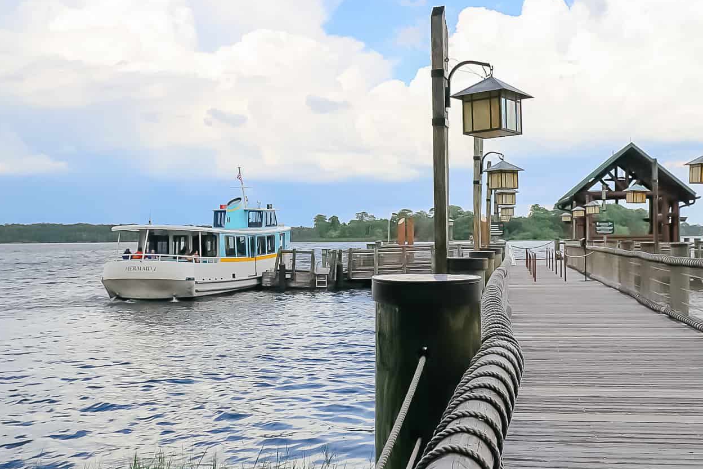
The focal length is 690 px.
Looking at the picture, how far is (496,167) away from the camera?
2064 centimetres

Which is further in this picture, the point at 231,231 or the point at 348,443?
the point at 231,231

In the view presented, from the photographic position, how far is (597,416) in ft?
15.6

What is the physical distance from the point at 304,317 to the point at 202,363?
9.79 m

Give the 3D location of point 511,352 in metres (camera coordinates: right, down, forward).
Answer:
(0.62, 0.46, 2.65)

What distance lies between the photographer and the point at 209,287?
120ft

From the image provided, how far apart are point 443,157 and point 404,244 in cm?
3216

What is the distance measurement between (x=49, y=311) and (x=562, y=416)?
32.4 m

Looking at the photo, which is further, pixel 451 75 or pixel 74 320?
pixel 74 320

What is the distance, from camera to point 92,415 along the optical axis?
1297 centimetres

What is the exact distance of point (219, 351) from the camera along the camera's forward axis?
66.5ft

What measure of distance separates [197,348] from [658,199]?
21431 millimetres

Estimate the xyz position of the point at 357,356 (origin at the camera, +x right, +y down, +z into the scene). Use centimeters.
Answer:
(18, 333, 1882)

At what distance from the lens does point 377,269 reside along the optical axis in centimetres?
3998

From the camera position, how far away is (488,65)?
8.21m

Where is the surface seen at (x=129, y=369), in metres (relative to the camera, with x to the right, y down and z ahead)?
(-5.68, 3.48, 18.11)

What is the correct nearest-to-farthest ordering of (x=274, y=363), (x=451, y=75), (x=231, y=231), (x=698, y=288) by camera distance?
(x=451, y=75), (x=274, y=363), (x=698, y=288), (x=231, y=231)

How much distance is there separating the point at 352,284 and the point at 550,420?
35964 millimetres

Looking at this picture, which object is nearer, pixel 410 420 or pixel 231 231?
pixel 410 420

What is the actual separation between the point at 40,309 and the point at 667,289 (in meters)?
29.6

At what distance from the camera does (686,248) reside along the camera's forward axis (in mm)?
9887

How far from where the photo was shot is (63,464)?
1000 centimetres

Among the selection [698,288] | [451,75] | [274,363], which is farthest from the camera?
[698,288]
